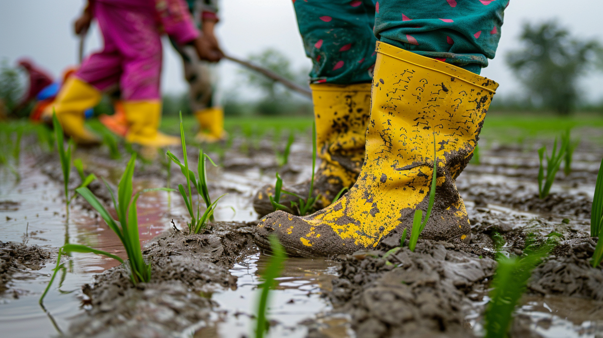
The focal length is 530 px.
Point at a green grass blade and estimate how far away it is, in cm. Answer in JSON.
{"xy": [432, 187], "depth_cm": 69.3}
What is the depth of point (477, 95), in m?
0.764
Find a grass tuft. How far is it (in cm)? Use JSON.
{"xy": [125, 220], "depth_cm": 61.0}
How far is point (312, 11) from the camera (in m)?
0.985
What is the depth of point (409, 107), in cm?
77.2
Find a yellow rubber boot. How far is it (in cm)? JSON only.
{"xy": [401, 160], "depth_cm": 78.5}
